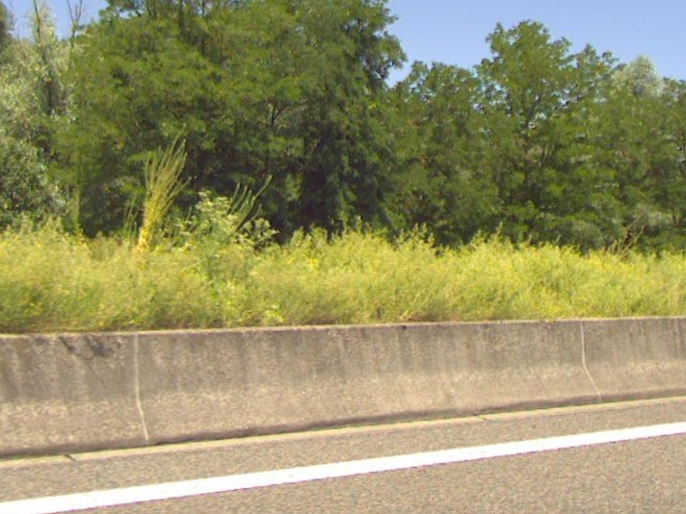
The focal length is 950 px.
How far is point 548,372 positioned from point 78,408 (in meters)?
5.05

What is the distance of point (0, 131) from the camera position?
3907 cm

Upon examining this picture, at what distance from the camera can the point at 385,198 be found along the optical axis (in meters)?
42.1

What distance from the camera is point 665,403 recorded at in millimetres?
6008

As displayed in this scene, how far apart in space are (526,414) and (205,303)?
9.91ft

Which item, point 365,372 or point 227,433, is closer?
point 227,433

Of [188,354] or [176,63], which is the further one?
[176,63]

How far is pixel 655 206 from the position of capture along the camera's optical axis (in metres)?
65.9

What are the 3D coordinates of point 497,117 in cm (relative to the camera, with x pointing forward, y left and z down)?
(4354, -675, -600)

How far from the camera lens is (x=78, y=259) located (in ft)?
24.0

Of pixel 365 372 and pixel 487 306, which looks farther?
pixel 487 306

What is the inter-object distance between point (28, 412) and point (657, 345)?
13.6 feet

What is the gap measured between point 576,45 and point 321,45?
56.9 ft

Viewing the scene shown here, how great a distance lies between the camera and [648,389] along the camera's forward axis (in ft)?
19.9

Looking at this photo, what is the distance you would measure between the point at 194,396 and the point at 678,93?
54618mm

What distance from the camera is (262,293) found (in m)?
8.21

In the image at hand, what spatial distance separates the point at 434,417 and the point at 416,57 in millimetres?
38231

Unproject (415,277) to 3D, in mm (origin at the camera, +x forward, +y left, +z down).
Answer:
(9300, -674, 190)

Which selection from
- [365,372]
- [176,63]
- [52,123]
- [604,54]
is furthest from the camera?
[604,54]

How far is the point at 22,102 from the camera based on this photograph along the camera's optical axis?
4086 centimetres

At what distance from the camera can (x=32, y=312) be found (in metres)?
6.94

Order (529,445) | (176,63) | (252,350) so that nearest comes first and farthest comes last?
1. (529,445)
2. (252,350)
3. (176,63)

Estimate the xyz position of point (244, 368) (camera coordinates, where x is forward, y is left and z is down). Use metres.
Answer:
(7.76, 0.82, 0.87)
